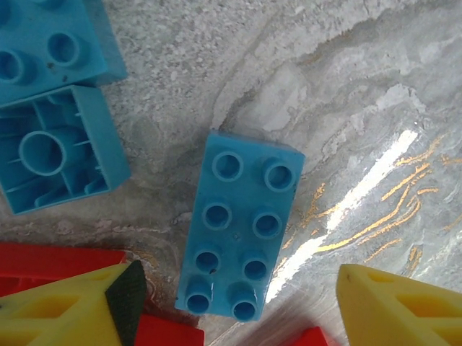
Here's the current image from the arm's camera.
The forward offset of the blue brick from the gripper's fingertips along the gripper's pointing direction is 0.7 centimetres.
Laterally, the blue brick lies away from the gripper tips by 0.1 centimetres to the right.
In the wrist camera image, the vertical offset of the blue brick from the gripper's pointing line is 1.6 centimetres up.
